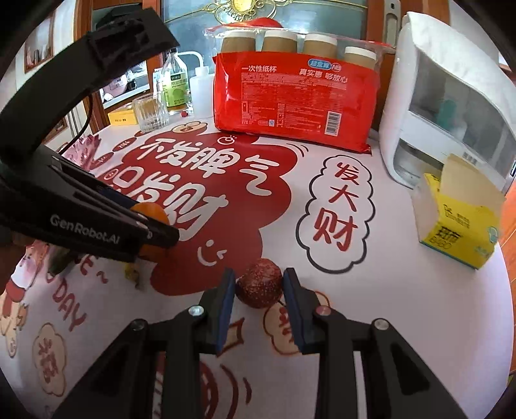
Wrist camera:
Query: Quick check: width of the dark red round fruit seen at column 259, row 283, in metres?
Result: 0.028
